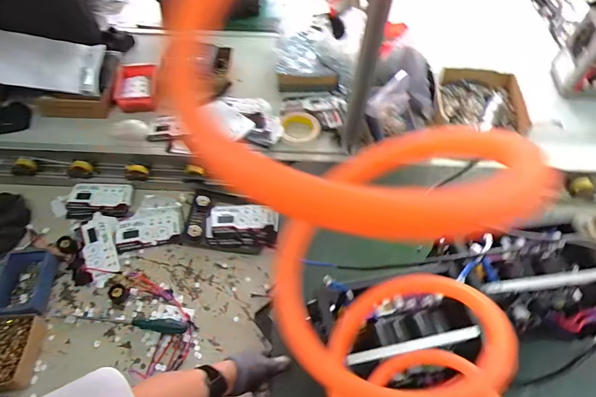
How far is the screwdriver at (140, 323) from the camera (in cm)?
76.9
